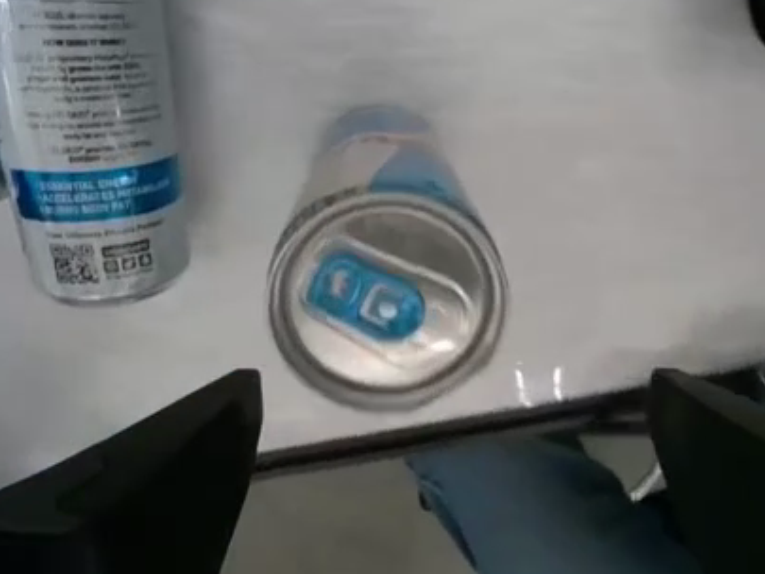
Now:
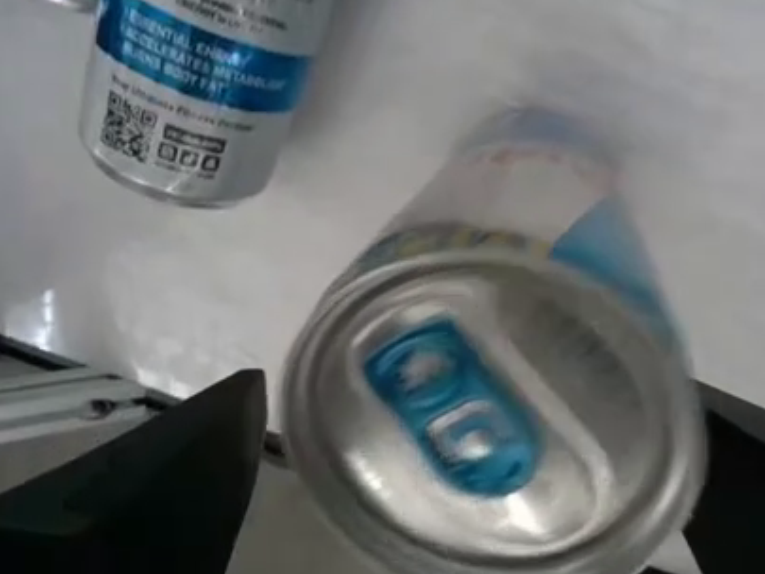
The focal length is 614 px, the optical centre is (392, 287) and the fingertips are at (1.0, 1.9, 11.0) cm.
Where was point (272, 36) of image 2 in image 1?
[145, 153]
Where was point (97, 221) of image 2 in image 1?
[71, 349]
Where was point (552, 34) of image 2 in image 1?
[342, 53]
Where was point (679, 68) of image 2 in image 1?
[434, 36]
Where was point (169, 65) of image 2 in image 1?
[84, 206]
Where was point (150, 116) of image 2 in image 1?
[87, 247]
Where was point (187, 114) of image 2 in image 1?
[113, 233]
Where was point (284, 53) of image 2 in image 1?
[158, 160]
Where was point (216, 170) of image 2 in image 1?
[151, 263]
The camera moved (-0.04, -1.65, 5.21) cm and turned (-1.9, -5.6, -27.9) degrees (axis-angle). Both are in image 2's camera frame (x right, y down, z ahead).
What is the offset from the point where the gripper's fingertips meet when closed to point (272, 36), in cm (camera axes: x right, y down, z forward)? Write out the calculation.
Match in image 1: (145, 153)
Lens distortion: small
Without the rotation = (145, 153) rotated by (1.9, 5.6, 27.9) degrees = (301, 52)
Parallax in x = 301 − 272 = 29 px
Pixels from centre = 301 − 392 = -91 px
Depth = (focal length × move right − pixels from centre × move ahead) / parallax = (614 × (-0.04) − (-91) × 5.21) / 29 = (-24.56 − (-474.11)) / 29 = 449.55 / 29 = 15.5 cm
Right of the camera = (x − centre x) × depth / focal length = (272 − 392) × 15.5 / 614 = -3.0 cm
Down from the camera = (y − centre y) × depth / focal length = (36 − 287) × 15.5 / 614 = -6.3 cm
Offset = (right, down, depth) − fingertips = (-3.0, -6.3, 15.5) − (1.0, 1.9, 11.0) = (-4.0, -8.2, 4.5) cm
If I closed now, would that point be between the fingertips? no
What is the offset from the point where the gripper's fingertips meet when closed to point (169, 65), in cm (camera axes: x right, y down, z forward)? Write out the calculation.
Match in image 1: (84, 206)
Lens distortion: small
Without the rotation = (84, 206) rotated by (1.9, 5.6, 27.9) degrees = (226, 72)
Parallax in x = 226 − 169 = 57 px
Pixels from centre = 226 − 392 = -166 px
Depth = (focal length × move right − pixels from centre × move ahead) / parallax = (614 × (-0.04) − (-166) × 5.21) / 57 = (-24.56 − (-864.86)) / 57 = 840.3 / 57 = 14.7 cm
Right of the camera = (x − centre x) × depth / focal length = (169 − 392) × 14.7 / 614 = -5.3 cm
Down from the camera = (y − centre y) × depth / focal length = (65 − 287) × 14.7 / 614 = -5.3 cm
Offset = (right, down, depth) − fingertips = (-5.3, -5.3, 14.7) − (1.0, 1.9, 11.0) = (-6.3, -7.2, 3.7) cm
If I closed now, would that point be between the fingertips? no
